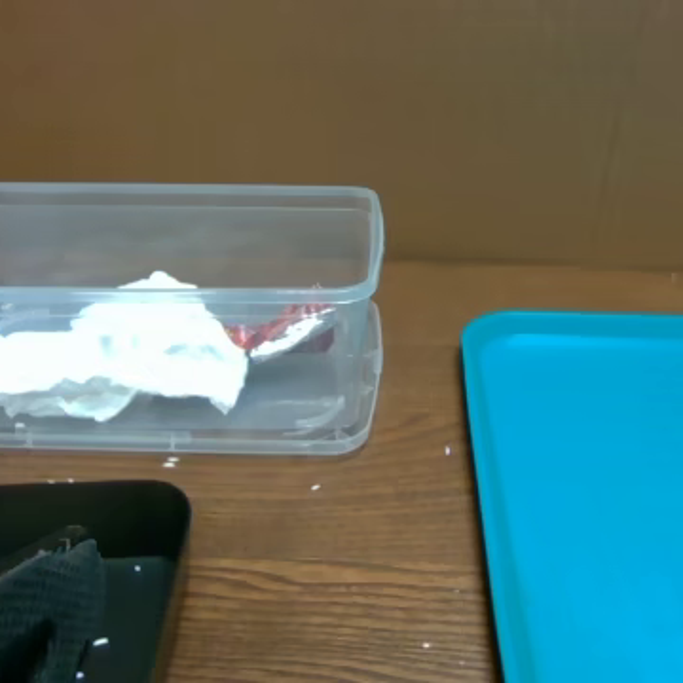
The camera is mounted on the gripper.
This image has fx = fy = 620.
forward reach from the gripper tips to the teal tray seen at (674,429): 25.5 cm
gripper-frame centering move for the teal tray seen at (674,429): right by 17.4 cm, down by 14.8 cm
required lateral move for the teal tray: right
